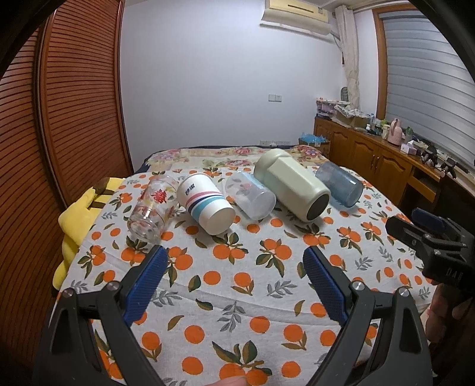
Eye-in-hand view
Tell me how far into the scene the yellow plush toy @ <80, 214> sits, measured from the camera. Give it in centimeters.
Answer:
About 37.7 cm
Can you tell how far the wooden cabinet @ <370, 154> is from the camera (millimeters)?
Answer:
About 1257 mm
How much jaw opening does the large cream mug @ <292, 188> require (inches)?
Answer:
About 2.8 in
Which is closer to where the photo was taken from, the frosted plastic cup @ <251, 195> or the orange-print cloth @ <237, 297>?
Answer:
The orange-print cloth
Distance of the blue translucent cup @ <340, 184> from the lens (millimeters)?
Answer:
About 322 mm
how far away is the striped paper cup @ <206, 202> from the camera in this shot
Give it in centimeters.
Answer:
About 24.8 cm
